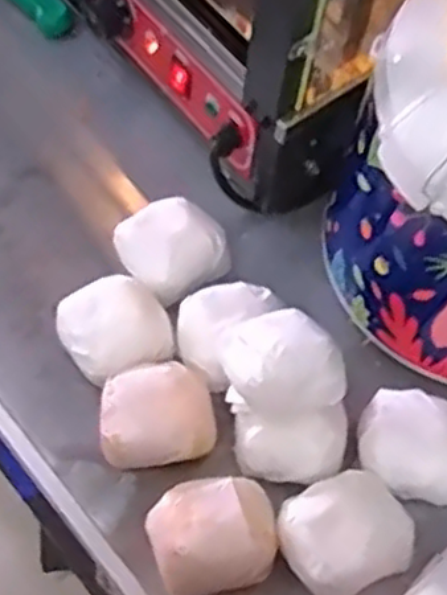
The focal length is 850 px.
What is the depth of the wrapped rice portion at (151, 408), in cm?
63.0
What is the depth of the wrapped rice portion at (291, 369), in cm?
59.6
